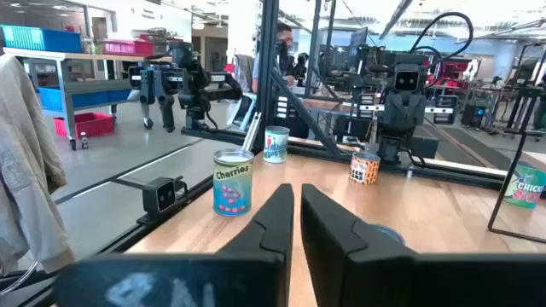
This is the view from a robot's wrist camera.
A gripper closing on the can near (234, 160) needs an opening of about 63 mm.
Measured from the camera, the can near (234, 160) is 448 mm away.
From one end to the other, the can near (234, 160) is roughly 113 mm.
